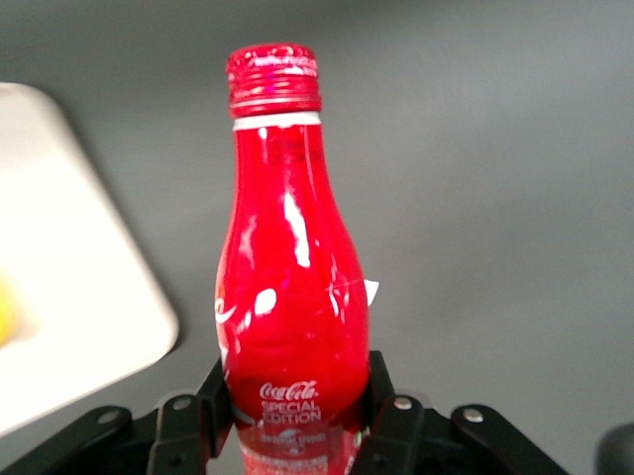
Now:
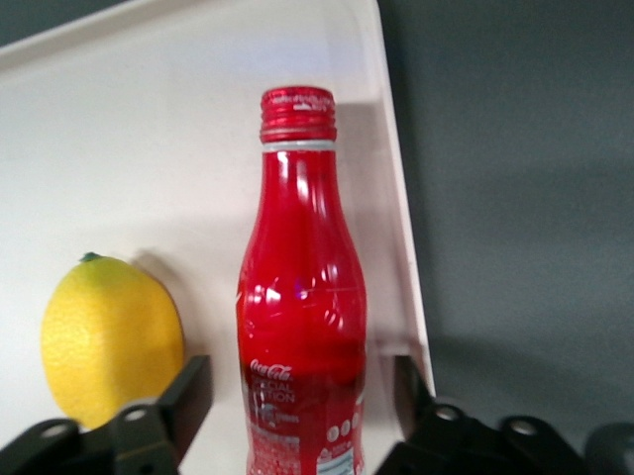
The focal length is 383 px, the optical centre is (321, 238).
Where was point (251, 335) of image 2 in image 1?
moved
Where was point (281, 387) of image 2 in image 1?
moved
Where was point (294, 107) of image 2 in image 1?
moved
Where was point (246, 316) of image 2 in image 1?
moved
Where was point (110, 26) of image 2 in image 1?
out of view
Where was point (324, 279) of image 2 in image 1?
moved
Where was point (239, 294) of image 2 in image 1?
moved
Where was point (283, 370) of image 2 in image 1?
moved
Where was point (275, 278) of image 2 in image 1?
moved
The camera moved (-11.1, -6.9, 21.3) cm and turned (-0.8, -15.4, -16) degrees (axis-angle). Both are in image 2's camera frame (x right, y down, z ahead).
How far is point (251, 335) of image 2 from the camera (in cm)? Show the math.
Same point in image 1: it moved, so can't triangulate
Estimated depth ≈ 13.7 cm
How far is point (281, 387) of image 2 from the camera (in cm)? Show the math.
Same point in image 1: it moved, so can't triangulate
Estimated depth ≈ 13.5 cm
